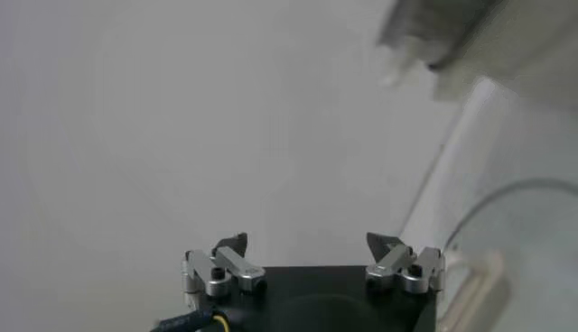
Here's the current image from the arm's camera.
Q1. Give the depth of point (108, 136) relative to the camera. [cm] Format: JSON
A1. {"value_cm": 70.5}

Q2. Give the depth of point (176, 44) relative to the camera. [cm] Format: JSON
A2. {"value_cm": 64.5}

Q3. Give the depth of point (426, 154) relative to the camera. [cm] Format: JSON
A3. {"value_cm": 63.1}

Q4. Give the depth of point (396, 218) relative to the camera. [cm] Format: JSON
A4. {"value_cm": 66.4}

